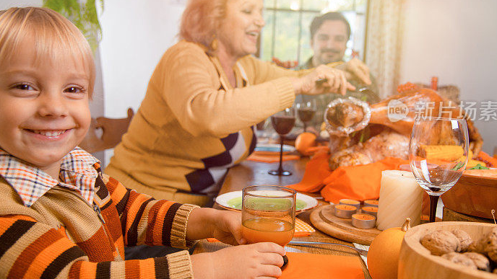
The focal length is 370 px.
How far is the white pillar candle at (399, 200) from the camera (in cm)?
63.3
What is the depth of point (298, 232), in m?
0.656
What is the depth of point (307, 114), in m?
1.405
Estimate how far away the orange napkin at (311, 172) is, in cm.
98.2
